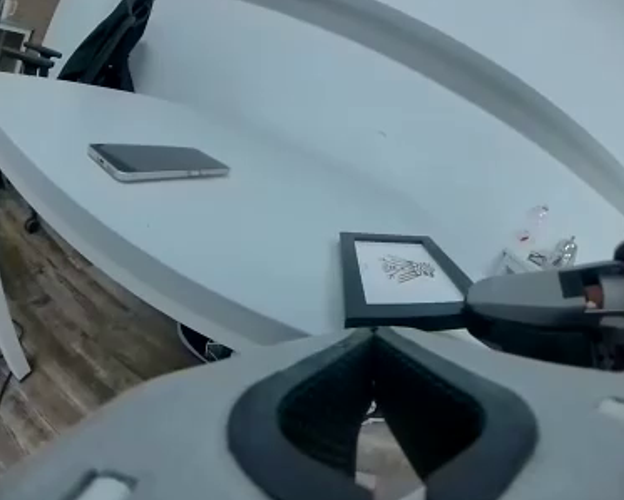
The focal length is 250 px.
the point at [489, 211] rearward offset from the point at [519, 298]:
0.964m
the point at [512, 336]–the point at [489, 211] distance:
1.261m
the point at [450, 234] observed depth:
1.160m
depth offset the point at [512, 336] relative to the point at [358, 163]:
-1.037m
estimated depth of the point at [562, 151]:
0.845m
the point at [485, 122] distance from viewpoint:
0.922m
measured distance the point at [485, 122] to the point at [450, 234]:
0.605m
